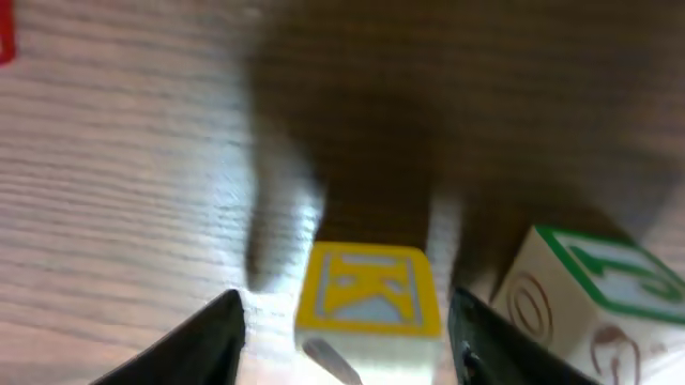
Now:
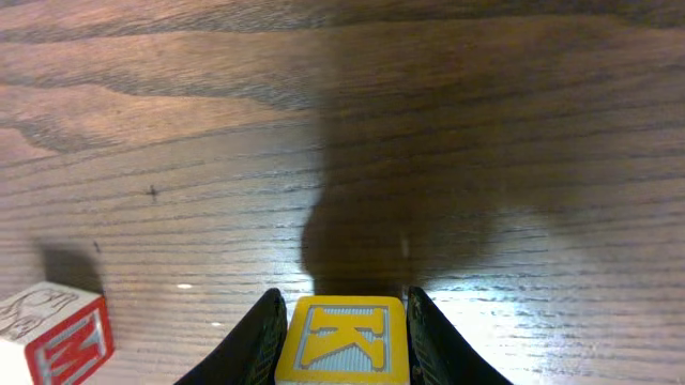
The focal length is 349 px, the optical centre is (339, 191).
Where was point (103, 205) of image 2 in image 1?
out of view
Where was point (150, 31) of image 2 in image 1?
out of view
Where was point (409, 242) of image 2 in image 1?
moved
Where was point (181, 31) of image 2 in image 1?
out of view
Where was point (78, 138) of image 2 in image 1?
out of view
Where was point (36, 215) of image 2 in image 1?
out of view
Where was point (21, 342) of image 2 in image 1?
out of view
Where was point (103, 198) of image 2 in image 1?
out of view
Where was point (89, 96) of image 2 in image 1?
out of view
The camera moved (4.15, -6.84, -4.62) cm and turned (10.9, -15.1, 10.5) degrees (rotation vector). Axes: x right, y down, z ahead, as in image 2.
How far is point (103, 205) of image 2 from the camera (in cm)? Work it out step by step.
Same point in image 1: out of view, so can't triangulate
Estimated depth ≈ 12.2 cm
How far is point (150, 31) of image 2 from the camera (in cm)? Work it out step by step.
Same point in image 1: out of view, so can't triangulate
Estimated depth ≈ 9.8 cm
